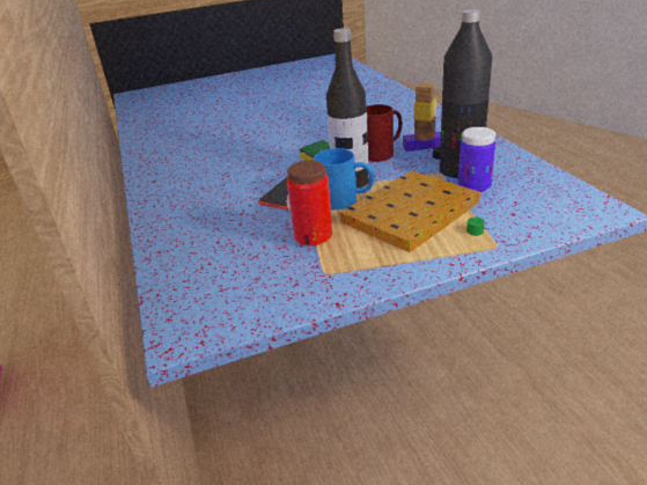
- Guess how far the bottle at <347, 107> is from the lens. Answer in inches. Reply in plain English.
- The distance between the lens and the bottle at <347, 107> is 38.7 in.
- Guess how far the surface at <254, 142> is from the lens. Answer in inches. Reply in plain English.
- The distance between the lens and the surface at <254, 142> is 52.6 in.
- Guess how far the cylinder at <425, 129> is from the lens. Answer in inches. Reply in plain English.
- The distance between the lens and the cylinder at <425, 129> is 46.5 in.
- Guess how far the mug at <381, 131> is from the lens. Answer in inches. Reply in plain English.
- The distance between the lens and the mug at <381, 131> is 45.1 in.
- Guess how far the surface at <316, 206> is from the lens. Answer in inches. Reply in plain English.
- The distance between the lens and the surface at <316, 206> is 34.3 in.
